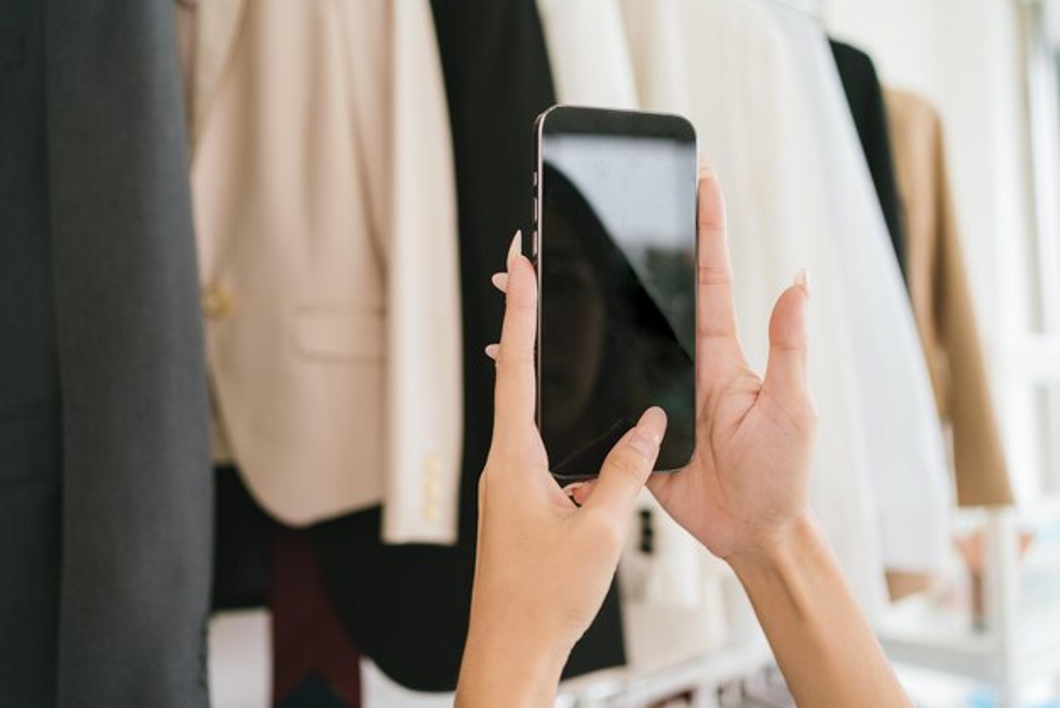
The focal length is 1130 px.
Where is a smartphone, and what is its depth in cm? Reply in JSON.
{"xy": [615, 282], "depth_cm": 46.8}
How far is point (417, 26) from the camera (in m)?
0.849
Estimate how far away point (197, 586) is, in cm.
75.0
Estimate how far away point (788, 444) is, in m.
0.509
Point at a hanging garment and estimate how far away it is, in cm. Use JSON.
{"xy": [947, 304], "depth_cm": 153.8}
